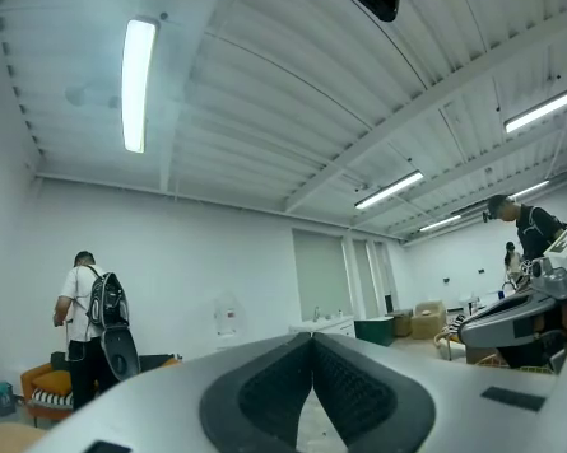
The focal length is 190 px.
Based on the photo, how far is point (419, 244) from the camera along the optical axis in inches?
197.91

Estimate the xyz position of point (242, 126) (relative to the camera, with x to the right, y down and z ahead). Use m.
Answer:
(-0.449, -1.061, 1.947)

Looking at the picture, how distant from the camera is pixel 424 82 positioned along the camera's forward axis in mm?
1342

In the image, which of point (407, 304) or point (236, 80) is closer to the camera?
point (236, 80)

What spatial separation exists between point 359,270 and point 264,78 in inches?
168.40

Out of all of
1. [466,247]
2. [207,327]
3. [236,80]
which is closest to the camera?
[236,80]

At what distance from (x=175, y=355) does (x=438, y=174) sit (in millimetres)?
4977

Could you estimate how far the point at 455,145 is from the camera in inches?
81.78

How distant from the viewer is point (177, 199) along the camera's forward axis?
2.778 meters

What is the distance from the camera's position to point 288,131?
2049mm

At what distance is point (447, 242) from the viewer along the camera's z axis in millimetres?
4422

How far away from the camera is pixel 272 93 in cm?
161.0

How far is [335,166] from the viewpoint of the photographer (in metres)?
2.446

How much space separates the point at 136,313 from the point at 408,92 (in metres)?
3.899

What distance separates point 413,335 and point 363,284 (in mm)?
1635

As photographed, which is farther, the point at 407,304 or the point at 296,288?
the point at 407,304

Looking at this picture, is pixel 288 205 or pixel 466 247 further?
pixel 466 247

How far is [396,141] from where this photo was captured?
2166 mm

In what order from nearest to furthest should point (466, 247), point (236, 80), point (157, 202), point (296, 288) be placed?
point (236, 80) → point (157, 202) → point (296, 288) → point (466, 247)

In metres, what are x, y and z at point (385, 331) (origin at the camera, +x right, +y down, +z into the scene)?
(1.874, 1.985, 3.003)

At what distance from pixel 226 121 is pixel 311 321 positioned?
126.83 inches

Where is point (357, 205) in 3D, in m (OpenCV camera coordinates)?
(1.243, -0.368, 3.101)

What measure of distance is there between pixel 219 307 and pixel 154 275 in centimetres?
94.6
